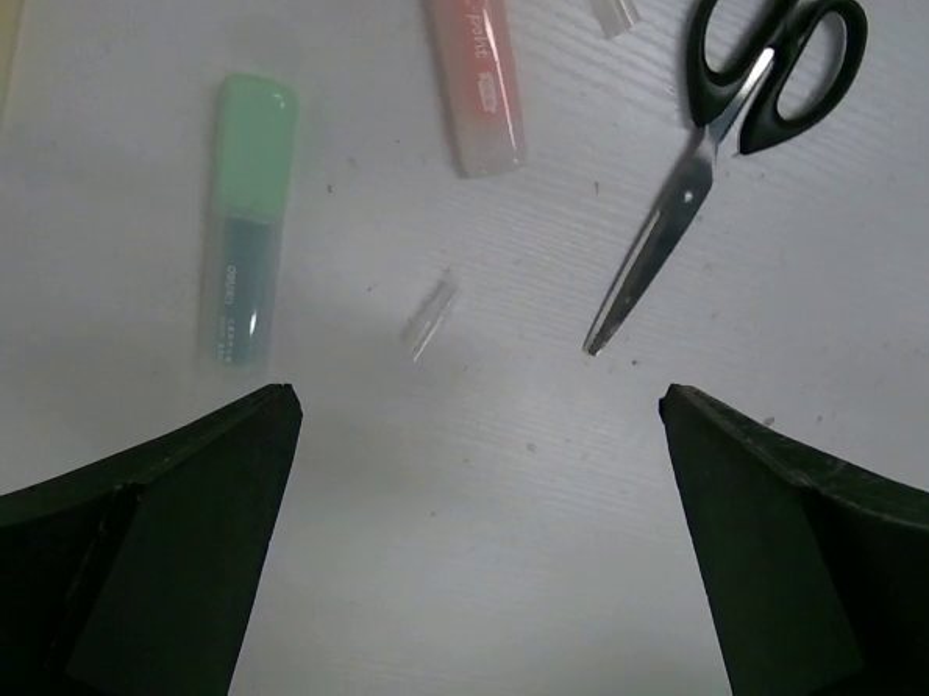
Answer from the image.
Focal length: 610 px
The green highlighter at (250,214) is positioned to the gripper's left.
The distance separating the orange highlighter at (472,56) from the fingertips is 119 mm.
The approach-axis offset between the TCP and the green highlighter at (250,214) is 77 mm.
